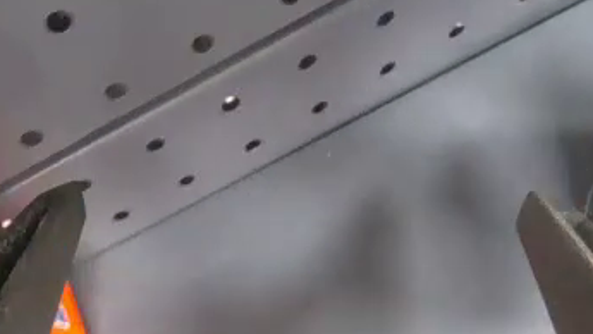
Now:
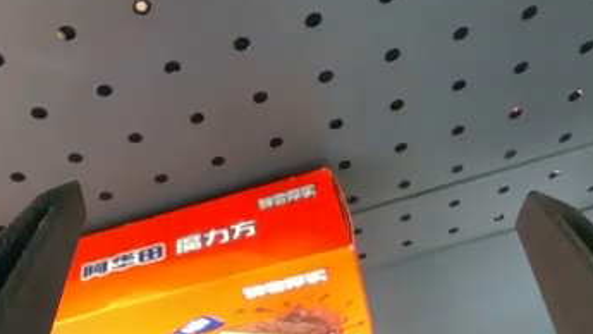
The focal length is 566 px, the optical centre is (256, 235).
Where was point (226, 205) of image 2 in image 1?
out of view
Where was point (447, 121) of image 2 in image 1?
[17, 4]
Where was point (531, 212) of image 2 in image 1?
on the gripper
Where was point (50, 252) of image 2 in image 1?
on the gripper
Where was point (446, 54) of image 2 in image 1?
out of view
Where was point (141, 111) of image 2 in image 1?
out of view
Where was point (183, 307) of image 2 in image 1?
out of view
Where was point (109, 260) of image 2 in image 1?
out of view
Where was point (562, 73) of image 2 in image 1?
out of view
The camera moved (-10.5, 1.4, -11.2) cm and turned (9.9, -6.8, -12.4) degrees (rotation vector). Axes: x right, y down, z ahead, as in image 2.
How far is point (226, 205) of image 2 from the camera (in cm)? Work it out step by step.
Match in image 1: out of view, so can't triangulate
Depth ≈ 24.2 cm
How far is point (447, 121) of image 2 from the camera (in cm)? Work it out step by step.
Match in image 1: (17, 4)
Lens distortion: small
Corrected for the turn = (17, 4) rotated by (-9.9, 6.8, 12.4) degrees = (143, 83)
Parallax in x = 143 − 447 = -304 px
Pixels from centre = 143 − 256 = -113 px
Depth = (focal length × move right − pixels from centre × move ahead) ÷ parallax = (566 × (-10.5) − (-113) × (-11.2)) ÷ (-304) = (-5943 − 1265.6) ÷ (-304) = -7208.6 ÷ (-304) = 23.7 cm
